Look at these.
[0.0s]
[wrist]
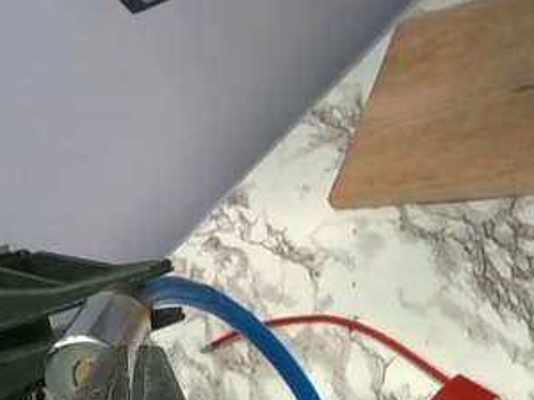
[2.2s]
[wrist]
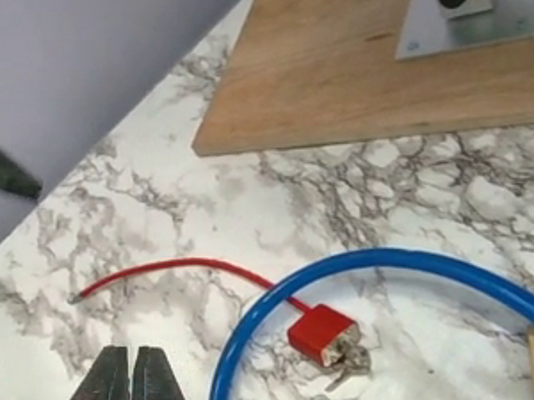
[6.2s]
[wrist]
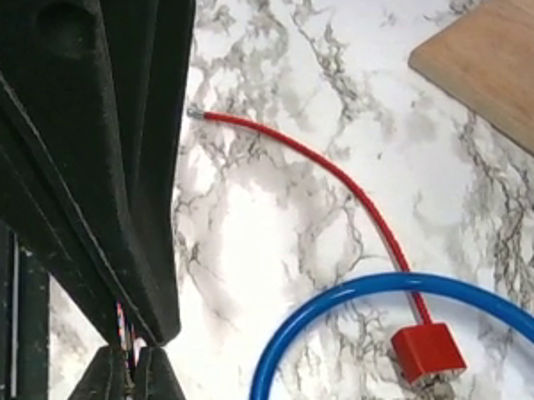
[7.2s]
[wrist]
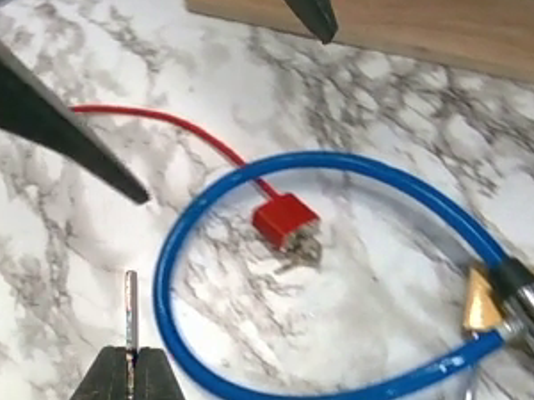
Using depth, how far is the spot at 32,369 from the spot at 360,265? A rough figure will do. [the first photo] Approx. 37 centimeters.
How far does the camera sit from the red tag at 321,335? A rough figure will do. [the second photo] Approx. 43 centimeters.
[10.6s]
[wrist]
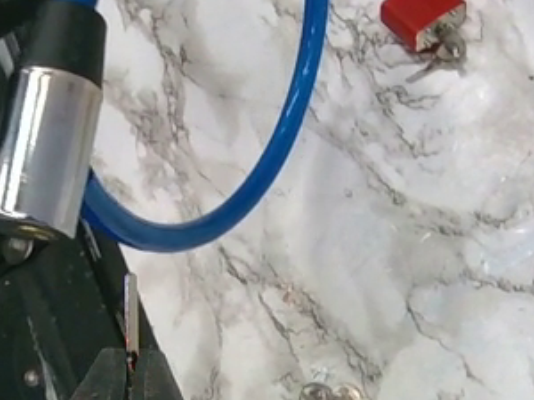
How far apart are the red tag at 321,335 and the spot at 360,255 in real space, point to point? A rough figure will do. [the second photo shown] Approx. 6 centimeters.
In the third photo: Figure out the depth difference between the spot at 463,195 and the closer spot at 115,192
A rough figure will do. Approx. 38 centimeters.
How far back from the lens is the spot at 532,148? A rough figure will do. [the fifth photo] Approx. 37 centimeters.
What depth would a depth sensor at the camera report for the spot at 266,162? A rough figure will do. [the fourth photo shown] Approx. 49 centimeters.
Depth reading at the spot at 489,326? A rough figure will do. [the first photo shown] Approx. 48 centimeters.
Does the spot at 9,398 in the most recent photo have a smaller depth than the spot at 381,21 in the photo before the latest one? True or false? True.
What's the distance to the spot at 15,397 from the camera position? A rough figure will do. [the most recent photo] Approx. 47 centimeters.
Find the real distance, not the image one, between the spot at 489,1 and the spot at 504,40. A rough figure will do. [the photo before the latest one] Approx. 4 centimeters.
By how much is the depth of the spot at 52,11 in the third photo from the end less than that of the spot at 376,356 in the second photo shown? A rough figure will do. 34 centimeters.
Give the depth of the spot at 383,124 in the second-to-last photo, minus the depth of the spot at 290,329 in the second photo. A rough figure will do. 8 centimeters.
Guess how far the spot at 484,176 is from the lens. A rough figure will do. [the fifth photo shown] Approx. 38 centimeters.
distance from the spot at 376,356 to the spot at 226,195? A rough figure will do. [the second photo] Approx. 21 centimeters.
